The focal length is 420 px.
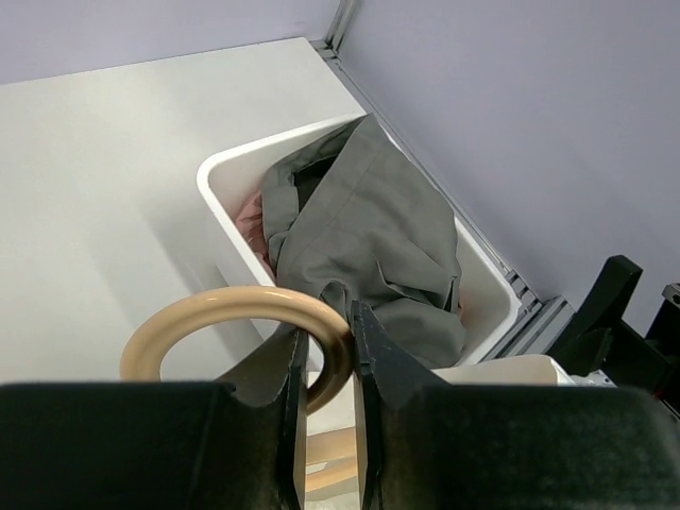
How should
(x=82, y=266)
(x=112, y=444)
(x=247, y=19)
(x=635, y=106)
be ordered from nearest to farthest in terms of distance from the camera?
1. (x=112, y=444)
2. (x=82, y=266)
3. (x=635, y=106)
4. (x=247, y=19)

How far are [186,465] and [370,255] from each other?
0.436 m

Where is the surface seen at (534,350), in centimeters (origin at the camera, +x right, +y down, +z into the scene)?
(33.9, 16.0, 72.1)

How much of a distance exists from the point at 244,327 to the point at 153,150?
11.99 inches

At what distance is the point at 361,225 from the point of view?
0.469 m

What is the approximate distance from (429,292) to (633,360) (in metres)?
0.217

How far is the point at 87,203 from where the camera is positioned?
21.35 inches

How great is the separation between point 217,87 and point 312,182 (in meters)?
0.341

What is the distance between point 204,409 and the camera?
38 mm

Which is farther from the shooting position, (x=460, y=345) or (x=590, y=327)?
(x=460, y=345)

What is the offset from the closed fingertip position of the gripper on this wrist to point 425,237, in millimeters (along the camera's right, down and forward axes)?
(96, -43, 318)

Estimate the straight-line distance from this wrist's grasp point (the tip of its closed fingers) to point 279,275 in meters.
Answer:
0.333

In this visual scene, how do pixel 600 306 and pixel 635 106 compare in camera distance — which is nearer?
pixel 600 306

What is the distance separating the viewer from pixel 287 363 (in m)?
0.089

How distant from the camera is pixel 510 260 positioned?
0.859 m

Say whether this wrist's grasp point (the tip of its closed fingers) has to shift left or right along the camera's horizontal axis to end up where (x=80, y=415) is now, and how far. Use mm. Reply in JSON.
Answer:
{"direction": "left", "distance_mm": 19}

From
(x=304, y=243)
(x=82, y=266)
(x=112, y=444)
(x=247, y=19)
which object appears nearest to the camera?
(x=112, y=444)

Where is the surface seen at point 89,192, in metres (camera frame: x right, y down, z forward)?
(-0.338, -0.089, 0.550)

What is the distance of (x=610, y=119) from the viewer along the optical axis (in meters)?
0.623

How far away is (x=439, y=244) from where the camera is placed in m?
0.468

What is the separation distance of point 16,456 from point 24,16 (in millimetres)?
698

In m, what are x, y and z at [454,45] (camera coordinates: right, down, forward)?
(0.205, -0.390, 0.749)

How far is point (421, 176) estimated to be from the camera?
0.490 meters

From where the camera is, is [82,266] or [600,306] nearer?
[600,306]

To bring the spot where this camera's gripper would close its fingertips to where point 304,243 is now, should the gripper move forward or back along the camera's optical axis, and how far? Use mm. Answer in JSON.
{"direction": "forward", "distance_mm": 319}

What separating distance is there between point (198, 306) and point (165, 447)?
7.7 cm

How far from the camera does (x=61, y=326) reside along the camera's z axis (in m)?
0.467
